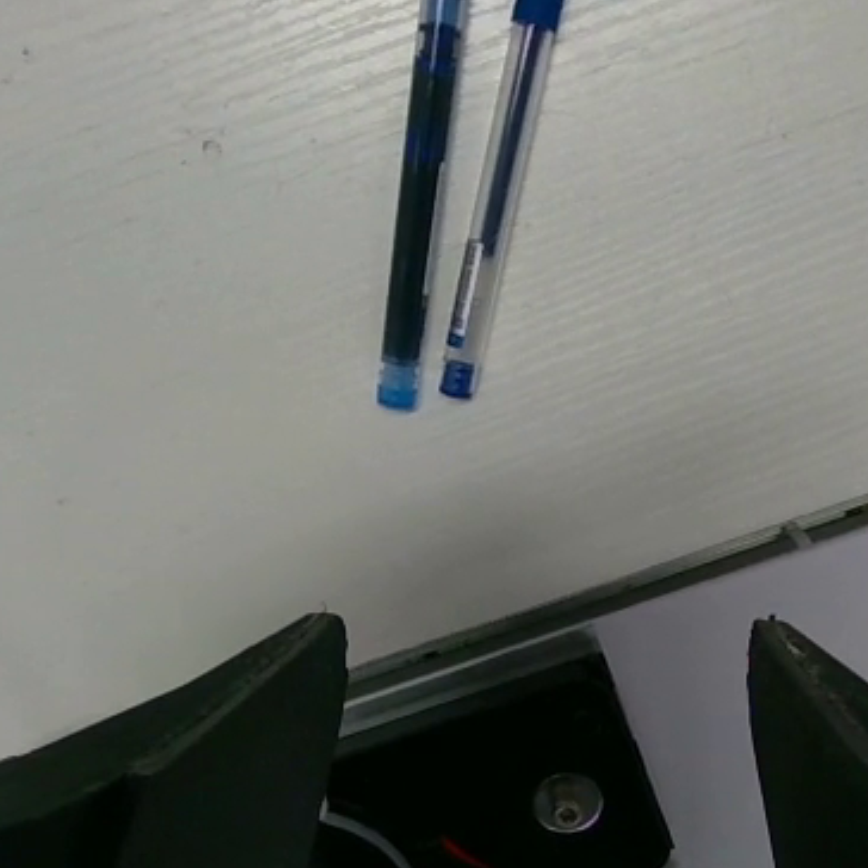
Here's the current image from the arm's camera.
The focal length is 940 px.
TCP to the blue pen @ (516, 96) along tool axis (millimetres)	125
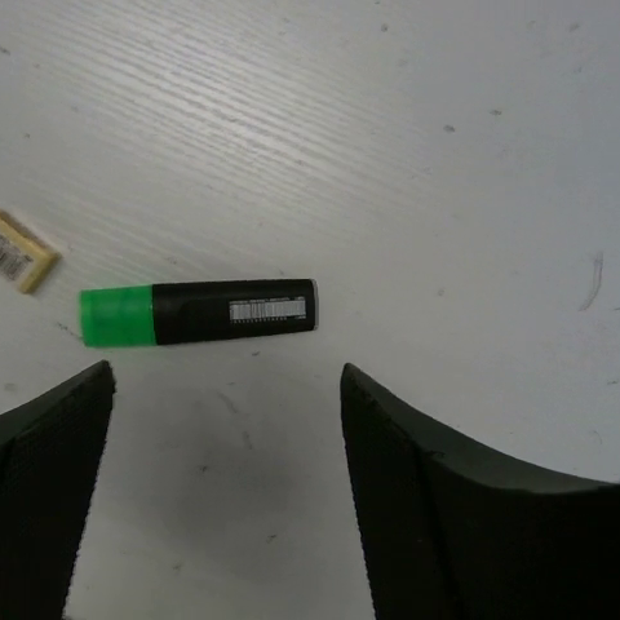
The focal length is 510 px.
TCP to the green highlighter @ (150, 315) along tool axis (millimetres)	58
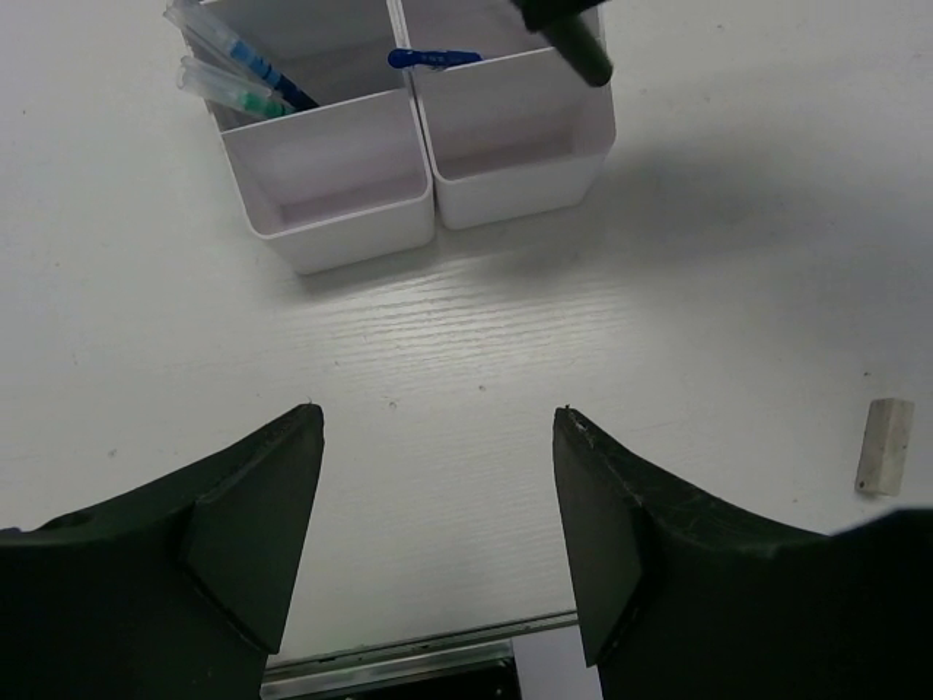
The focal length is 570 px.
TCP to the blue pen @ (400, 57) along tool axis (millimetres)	180
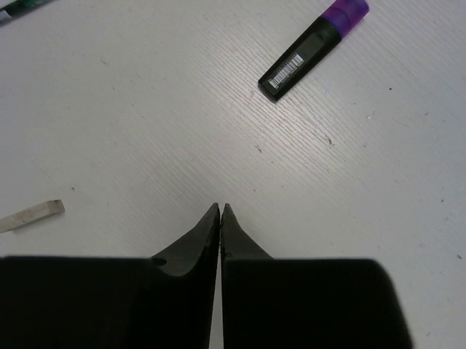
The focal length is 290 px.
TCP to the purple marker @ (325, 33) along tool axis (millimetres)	158
